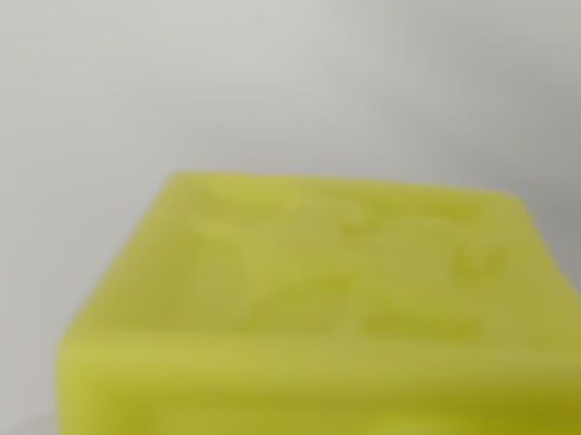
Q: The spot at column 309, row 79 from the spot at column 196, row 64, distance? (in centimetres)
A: ~4.6 cm
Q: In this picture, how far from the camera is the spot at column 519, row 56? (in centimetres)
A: I'd estimate 28.5 cm.
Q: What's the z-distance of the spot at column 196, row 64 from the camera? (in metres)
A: That's 0.295 m.
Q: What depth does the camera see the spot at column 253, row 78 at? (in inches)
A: 11.6 in.
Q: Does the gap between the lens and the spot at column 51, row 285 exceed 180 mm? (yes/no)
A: yes
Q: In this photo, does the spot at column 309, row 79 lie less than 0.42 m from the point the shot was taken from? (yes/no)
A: yes
